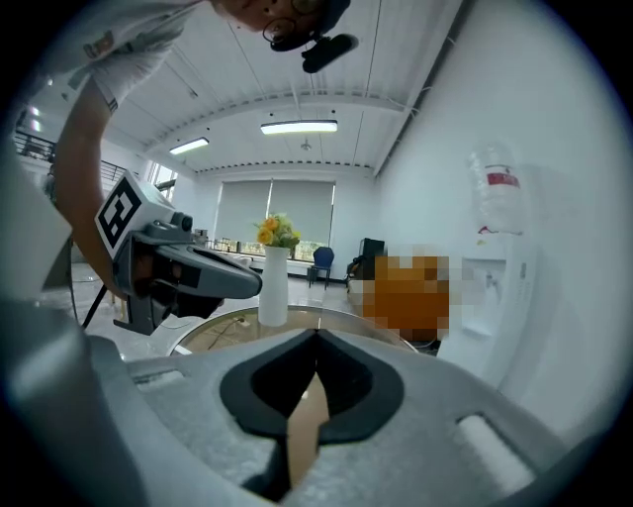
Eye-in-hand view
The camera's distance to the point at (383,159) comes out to two hundred seventy-two centimetres.
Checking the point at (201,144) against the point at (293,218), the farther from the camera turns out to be the point at (293,218).
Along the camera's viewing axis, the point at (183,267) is eleven centimetres out.
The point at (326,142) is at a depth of two hundred sixty-nine centimetres.
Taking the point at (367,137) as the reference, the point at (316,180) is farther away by one hundred thirty-four centimetres.
